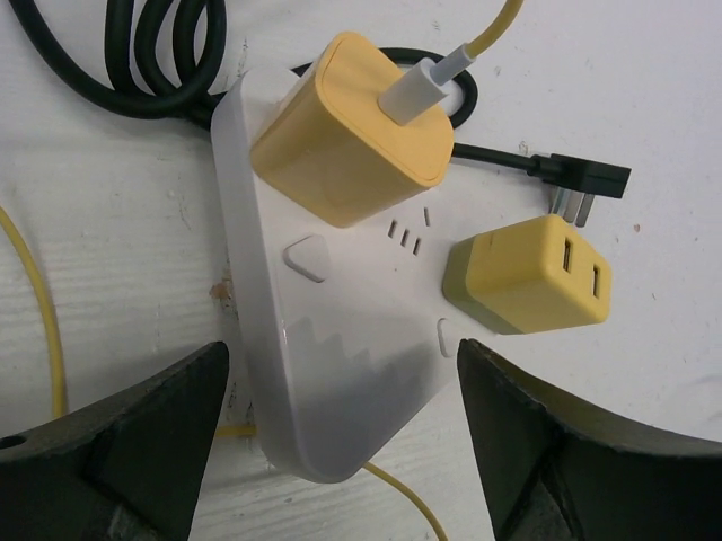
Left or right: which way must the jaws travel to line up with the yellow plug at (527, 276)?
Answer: Right.
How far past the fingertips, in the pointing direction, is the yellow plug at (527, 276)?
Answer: 1.0 centimetres.
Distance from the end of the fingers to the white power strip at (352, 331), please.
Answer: 1.2 centimetres.
